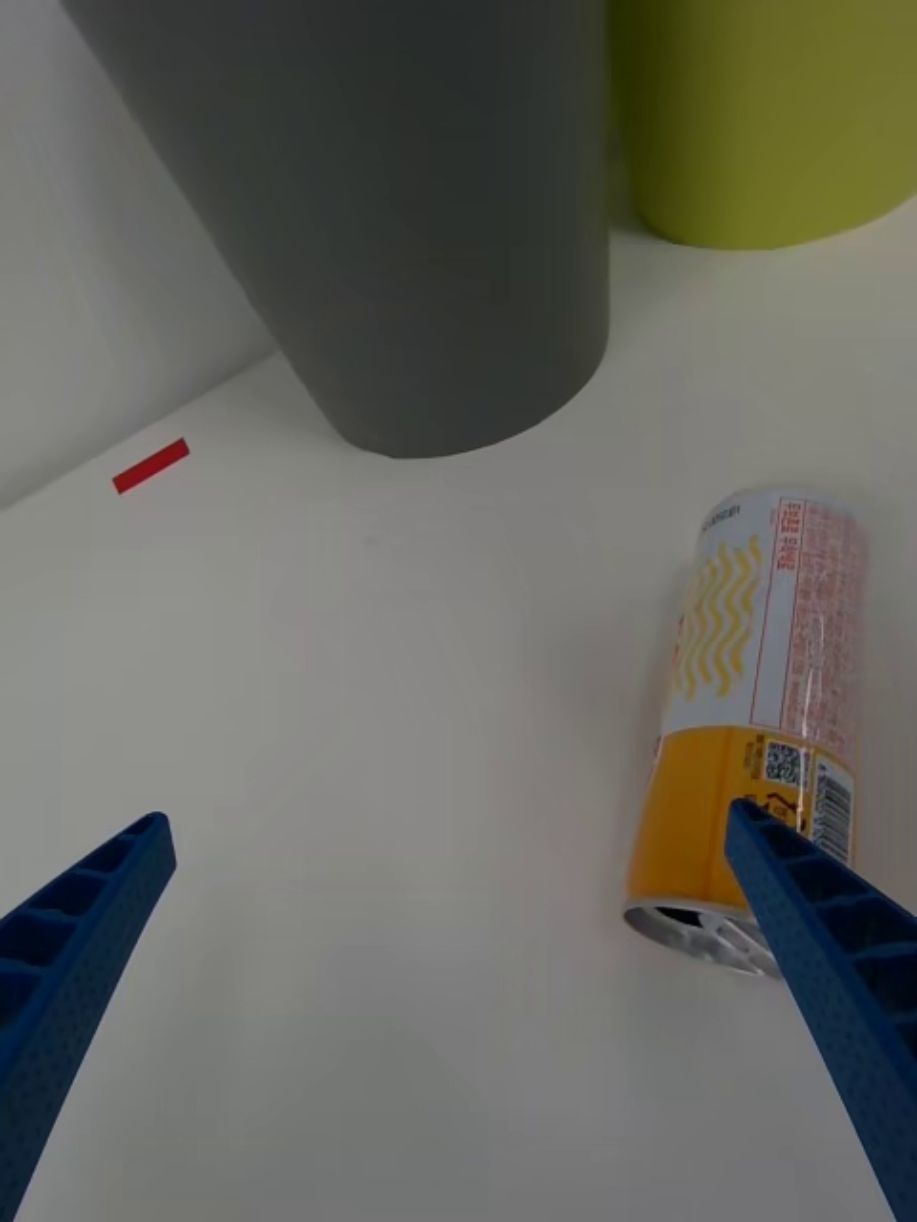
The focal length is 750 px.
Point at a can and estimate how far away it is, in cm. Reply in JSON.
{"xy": [765, 669], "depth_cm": 19.3}
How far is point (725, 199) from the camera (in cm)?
37.5
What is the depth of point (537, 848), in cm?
23.4
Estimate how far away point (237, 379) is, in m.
0.452
